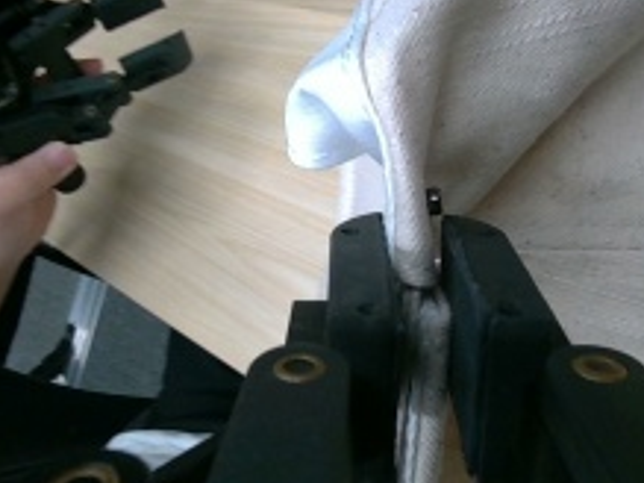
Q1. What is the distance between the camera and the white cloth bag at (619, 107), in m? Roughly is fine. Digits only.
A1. 0.15

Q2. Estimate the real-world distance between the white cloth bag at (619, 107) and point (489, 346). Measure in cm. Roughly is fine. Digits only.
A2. 10

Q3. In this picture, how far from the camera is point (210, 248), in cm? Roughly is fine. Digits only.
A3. 42

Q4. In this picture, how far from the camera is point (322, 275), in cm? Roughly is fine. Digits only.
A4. 36

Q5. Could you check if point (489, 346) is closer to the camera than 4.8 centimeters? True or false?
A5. false

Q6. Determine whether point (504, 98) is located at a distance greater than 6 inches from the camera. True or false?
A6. false

